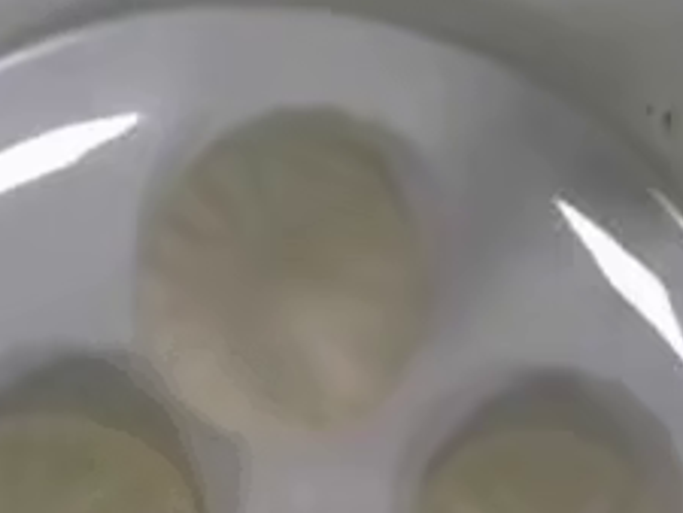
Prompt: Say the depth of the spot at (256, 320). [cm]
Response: It's about 28.4 cm away.

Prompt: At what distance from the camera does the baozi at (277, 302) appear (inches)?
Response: Maybe 11.2 in.

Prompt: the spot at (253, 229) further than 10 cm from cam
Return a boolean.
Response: True

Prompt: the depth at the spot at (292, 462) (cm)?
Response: Estimated at 28.7 cm.

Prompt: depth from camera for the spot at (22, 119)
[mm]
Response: It's roughly 276 mm from the lens.

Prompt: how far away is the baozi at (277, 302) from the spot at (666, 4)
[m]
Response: It's about 0.149 m.

